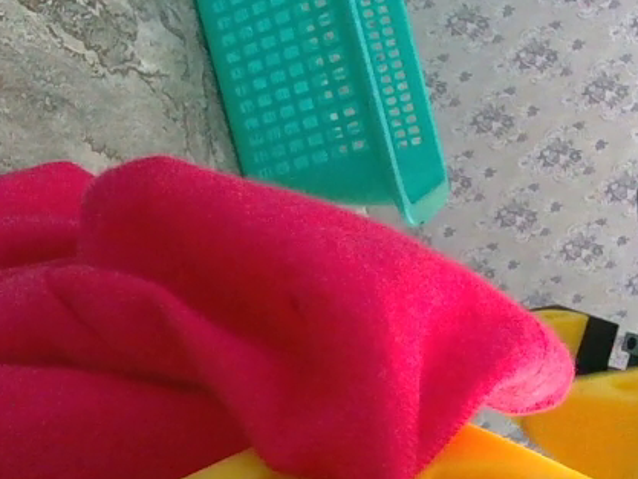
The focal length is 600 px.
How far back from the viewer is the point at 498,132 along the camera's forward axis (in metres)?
0.67

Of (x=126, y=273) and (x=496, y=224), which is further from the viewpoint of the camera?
(x=496, y=224)

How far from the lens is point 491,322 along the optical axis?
76mm

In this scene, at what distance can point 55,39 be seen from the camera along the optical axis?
0.839 feet

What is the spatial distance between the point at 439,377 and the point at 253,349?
0.02 meters

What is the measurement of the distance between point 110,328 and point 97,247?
0.043 feet

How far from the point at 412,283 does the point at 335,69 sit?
0.28 meters

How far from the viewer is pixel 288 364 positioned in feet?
0.24

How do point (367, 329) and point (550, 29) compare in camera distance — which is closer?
point (367, 329)

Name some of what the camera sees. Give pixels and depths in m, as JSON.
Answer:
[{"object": "basket", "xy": [309, 28], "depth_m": 0.340}, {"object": "red t-shirt", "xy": [340, 349], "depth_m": 0.068}]

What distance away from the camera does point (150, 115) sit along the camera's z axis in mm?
310

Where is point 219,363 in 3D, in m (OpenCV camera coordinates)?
(-0.012, 0.016, 0.078)

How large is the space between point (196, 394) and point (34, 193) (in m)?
0.14

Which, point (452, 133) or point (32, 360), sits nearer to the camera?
point (32, 360)

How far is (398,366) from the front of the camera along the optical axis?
6.6cm

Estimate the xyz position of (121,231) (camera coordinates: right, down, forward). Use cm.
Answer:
(-2.9, -0.1, 9.3)

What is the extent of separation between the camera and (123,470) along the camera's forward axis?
93 mm

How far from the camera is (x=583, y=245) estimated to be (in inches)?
26.43
